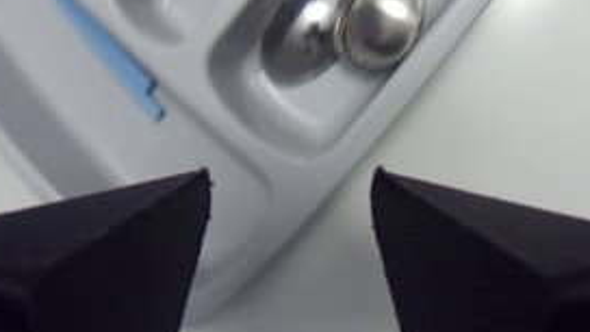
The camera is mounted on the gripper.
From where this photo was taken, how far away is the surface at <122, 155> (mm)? about 235 mm
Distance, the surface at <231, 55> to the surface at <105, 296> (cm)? about 14 cm
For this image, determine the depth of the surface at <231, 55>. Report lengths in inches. about 7 in
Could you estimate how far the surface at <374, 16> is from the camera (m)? about 0.18 m
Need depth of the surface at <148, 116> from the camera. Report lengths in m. about 0.23 m
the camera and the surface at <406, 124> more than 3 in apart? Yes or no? yes
